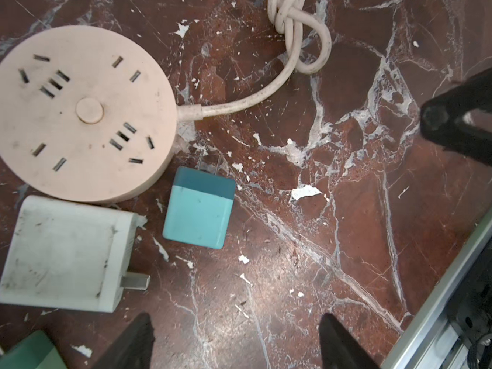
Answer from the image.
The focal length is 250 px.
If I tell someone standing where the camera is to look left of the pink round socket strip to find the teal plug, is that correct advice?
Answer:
no
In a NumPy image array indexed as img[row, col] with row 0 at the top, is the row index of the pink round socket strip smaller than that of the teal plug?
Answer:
yes
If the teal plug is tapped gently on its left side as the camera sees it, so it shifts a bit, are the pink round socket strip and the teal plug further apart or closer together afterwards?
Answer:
further apart
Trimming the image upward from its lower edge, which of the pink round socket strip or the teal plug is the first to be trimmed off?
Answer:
the teal plug
